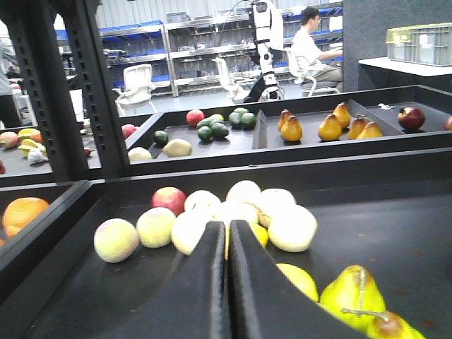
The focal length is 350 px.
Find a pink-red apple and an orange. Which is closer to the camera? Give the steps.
Pink-red apple: at (195, 116), depth ~ 155.0 cm
Orange: at (22, 210), depth ~ 74.2 cm
Depths: 74.2 < 155.0
Answer: orange
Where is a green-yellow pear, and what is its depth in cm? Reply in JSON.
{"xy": [354, 291], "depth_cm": 40.7}
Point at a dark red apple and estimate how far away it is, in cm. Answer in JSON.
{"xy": [412, 118], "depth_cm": 113.0}
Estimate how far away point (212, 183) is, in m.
0.848
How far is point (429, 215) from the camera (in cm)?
67.2
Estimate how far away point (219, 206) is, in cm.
67.2
